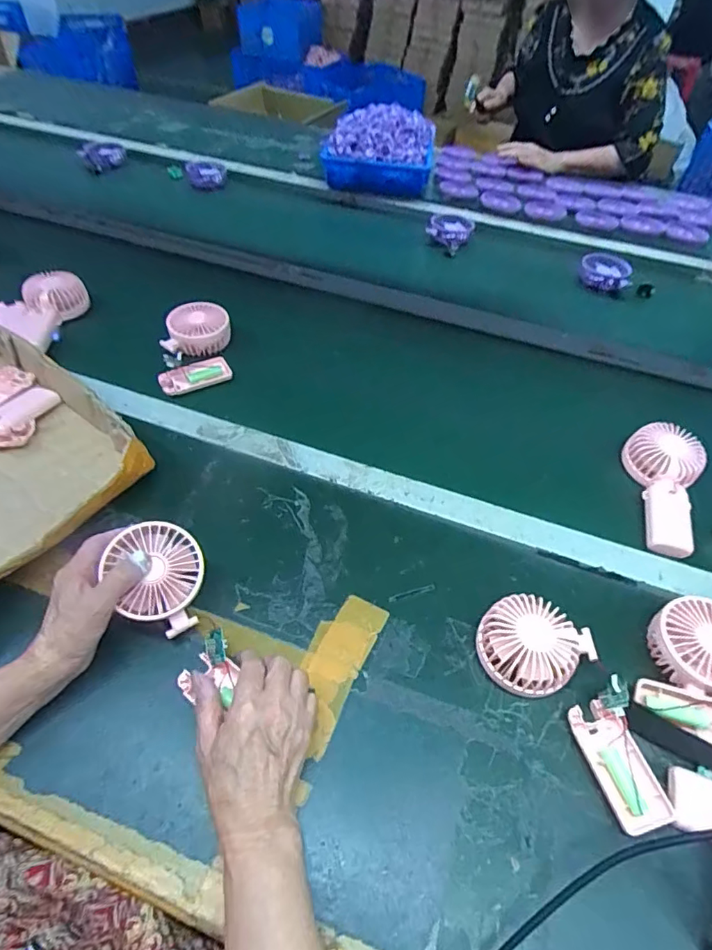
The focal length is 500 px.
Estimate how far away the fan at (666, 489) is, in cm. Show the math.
Edges: (671, 423), (651, 552)
Physical size ≈ 15.5 cm
Size in pixels = √((671 - 651)² + (552 - 423)²) = 131 px
Depth = focal length · physical size / size in pixels = 500 · 15.5 / 131 = 59.2 cm
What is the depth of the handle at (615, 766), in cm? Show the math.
Edges: (590, 702), (654, 831)
Physical size ≈ 11.7 cm
Size in pixels = √((654 - 590)² + (831 - 702)²) = 144 px
Depth = focal length · physical size / size in pixels = 500 · 11.7 / 144 = 40.6 cm
